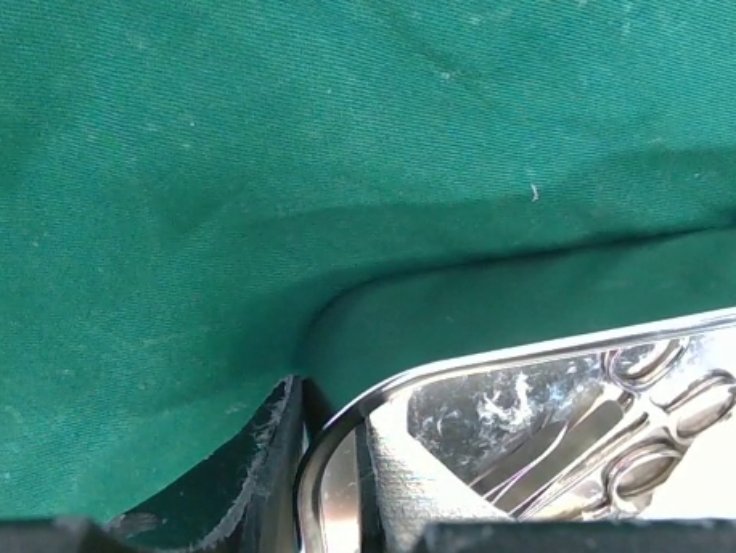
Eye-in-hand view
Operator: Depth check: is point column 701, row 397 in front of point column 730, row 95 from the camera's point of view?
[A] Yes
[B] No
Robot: [B]
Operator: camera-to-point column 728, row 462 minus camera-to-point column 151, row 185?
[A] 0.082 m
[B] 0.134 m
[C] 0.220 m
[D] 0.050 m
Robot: [A]
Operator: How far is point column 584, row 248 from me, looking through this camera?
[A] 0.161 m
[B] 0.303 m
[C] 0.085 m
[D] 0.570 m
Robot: [A]
